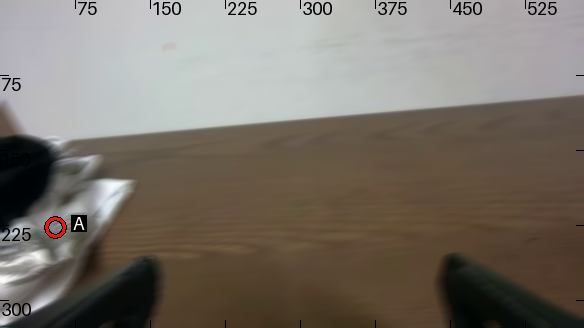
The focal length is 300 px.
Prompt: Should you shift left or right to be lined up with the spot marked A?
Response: left

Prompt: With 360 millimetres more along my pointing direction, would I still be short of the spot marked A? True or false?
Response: false

